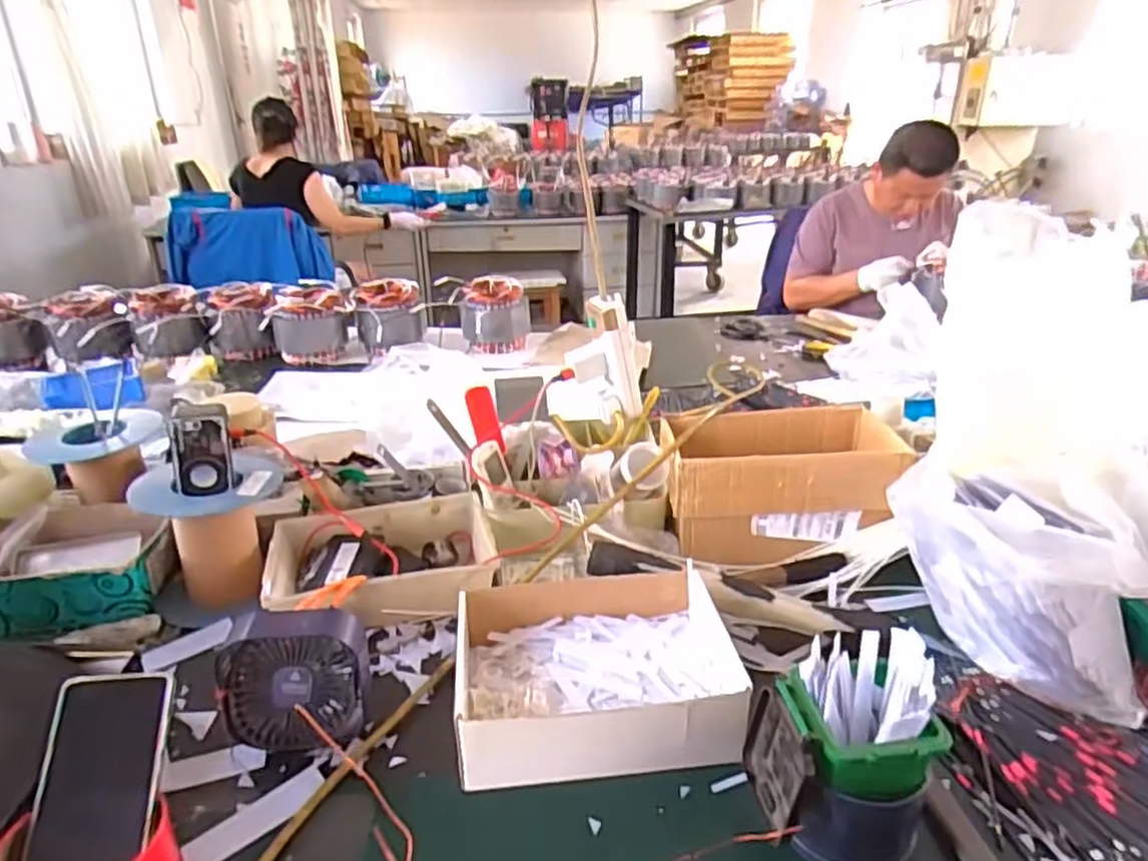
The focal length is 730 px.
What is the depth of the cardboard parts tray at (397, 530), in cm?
83.3
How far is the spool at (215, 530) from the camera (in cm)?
86.6
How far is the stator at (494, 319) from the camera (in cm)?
162.5
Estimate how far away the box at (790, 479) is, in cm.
90.1
